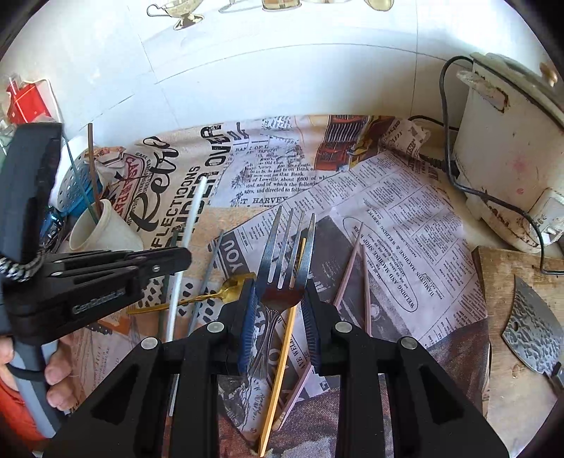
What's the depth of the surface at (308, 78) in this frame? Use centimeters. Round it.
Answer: 27 cm from the camera.
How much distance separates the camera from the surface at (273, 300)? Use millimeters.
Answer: The depth is 117 mm.
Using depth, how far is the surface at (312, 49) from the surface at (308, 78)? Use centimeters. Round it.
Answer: Roughly 5 cm.
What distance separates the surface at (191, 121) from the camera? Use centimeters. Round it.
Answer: 36 cm or so.
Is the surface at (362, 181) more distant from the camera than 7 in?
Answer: yes
